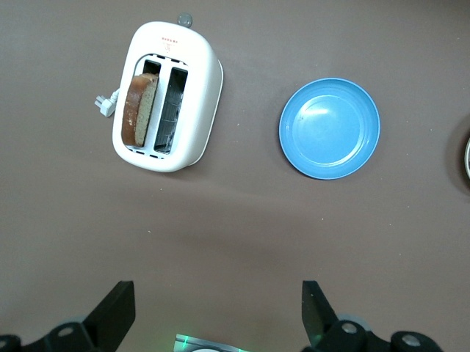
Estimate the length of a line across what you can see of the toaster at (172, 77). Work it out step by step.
Physical size ≈ 21.5 cm
Edges: (151, 169), (184, 27)
Size in the image = √((184 − 151)² + (169 − 27)²) = 146 px
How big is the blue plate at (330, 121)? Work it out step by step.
Physical size ≈ 19.8 cm
Edges: (329, 78), (329, 179)
Size in the image = 179 − 78 = 101 px
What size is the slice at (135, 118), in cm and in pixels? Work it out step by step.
Physical size ≈ 10.2 cm
Edges: (130, 144), (145, 73)
Size in the image = √((145 − 130)² + (144 − 73)²) = 73 px
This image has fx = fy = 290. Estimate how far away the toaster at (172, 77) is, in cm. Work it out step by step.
Depth = focal length × physical size / size in the image = 290 × 21.5 / 146 = 42.7 cm
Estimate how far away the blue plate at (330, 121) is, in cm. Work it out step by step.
Depth = focal length × physical size / size in the image = 290 × 19.8 / 101 = 56.9 cm
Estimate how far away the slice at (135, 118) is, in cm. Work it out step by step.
Depth = focal length × physical size / size in the image = 290 × 10.2 / 73 = 40.5 cm
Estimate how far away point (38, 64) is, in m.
0.577
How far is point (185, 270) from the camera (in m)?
0.643
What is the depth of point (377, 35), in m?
0.547
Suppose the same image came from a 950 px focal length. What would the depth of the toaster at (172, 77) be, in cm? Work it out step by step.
Depth = focal length × physical size / size in the image = 950 × 21.5 / 146 = 139.9 cm
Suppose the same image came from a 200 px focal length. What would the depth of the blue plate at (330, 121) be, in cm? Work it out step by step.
Depth = focal length × physical size / size in the image = 200 × 19.8 / 101 = 39.2 cm
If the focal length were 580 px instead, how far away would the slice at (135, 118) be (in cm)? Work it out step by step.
Depth = focal length × physical size / size in the image = 580 × 10.2 / 73 = 81.0 cm
